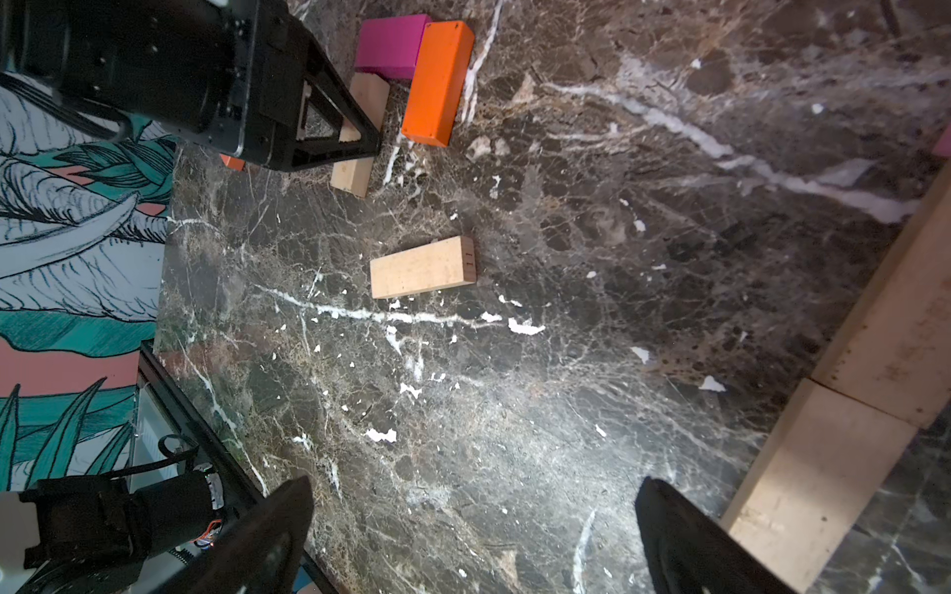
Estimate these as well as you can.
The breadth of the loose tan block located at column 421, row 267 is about 26 mm.
